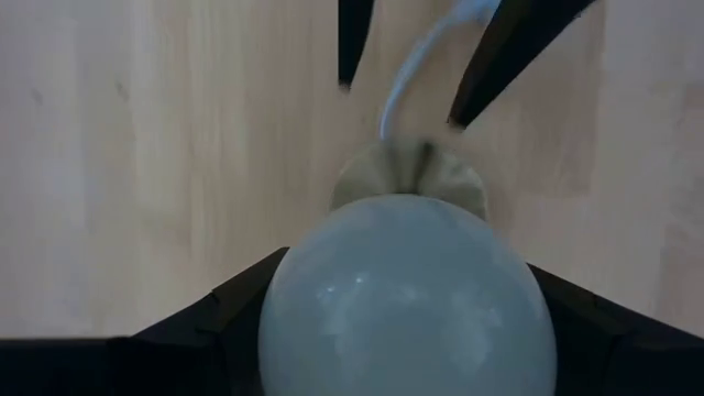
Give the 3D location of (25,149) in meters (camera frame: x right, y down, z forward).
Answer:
(-0.240, -0.038, 0.257)

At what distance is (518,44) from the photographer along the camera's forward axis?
10.1 cm

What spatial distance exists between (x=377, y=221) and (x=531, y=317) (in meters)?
0.03

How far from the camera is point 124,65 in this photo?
24.2cm

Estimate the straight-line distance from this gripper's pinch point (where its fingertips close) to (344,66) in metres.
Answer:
0.06

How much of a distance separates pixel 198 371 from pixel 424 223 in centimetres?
4.5

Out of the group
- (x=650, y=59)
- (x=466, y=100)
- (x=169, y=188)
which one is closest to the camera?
(x=466, y=100)

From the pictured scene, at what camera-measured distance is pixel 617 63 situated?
0.670ft

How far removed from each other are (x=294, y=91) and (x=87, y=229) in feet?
0.60

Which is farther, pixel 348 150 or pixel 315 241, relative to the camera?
pixel 348 150

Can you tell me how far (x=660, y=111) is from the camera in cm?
20.4

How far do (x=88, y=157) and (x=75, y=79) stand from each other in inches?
2.16

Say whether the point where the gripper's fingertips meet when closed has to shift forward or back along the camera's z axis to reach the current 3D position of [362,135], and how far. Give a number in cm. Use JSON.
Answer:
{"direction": "forward", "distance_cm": 11.7}

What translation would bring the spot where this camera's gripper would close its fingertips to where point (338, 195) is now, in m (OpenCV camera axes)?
(-0.020, -0.023, 0.112)

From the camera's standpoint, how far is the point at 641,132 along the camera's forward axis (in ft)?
0.68

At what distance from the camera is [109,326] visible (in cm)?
26.0

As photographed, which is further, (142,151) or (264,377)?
(142,151)

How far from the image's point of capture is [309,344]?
62mm

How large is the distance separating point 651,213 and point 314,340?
9.25 inches

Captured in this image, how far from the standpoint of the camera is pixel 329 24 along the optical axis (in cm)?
22.2

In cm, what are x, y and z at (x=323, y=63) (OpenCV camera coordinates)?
(-2.0, -8.7, 22.5)

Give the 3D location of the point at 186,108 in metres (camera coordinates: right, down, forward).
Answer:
(-0.114, -0.063, 0.239)

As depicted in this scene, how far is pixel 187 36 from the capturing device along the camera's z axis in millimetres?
234

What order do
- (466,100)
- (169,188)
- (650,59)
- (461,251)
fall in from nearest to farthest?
(461,251)
(466,100)
(650,59)
(169,188)

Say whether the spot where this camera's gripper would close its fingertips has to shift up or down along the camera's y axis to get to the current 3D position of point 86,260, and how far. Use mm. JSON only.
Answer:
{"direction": "down", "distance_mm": 24}

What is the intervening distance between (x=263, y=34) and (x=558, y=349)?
23.1cm

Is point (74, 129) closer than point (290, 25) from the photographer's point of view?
No
